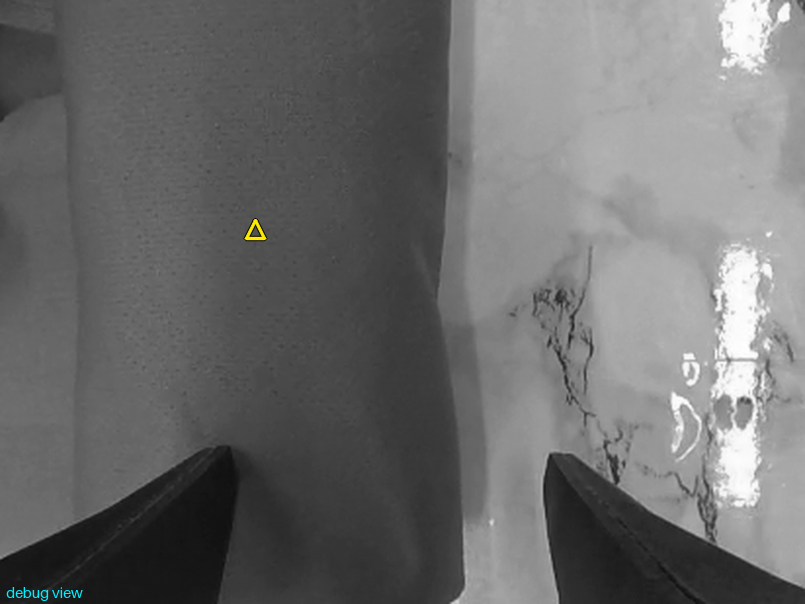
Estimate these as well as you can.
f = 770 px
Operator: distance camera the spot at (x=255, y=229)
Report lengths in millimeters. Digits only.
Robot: 139
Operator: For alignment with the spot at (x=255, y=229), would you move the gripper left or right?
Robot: left
